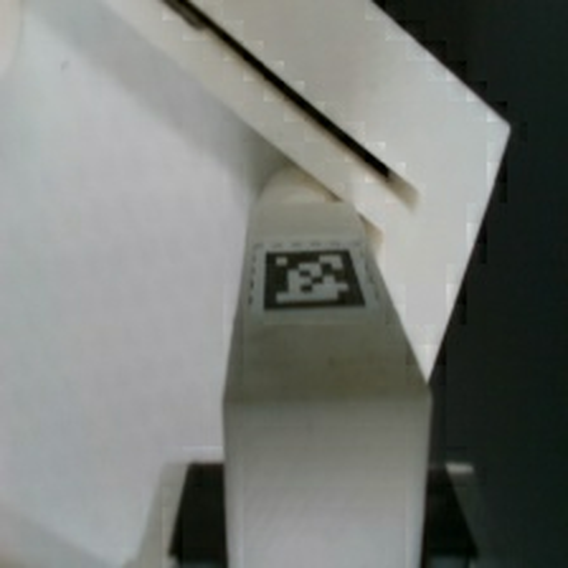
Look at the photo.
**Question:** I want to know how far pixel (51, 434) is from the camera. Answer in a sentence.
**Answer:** The range from the camera to pixel (51, 434) is 160 millimeters.

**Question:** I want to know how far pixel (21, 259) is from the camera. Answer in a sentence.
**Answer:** The range from the camera to pixel (21, 259) is 146 millimeters.

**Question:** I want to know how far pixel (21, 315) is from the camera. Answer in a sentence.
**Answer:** The range from the camera to pixel (21, 315) is 150 millimeters.

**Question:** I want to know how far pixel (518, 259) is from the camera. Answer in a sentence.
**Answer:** The range from the camera to pixel (518, 259) is 153 millimeters.

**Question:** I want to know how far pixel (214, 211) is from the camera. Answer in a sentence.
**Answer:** The range from the camera to pixel (214, 211) is 144 millimeters.

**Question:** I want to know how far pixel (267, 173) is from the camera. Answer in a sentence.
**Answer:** The range from the camera to pixel (267, 173) is 142 millimeters.

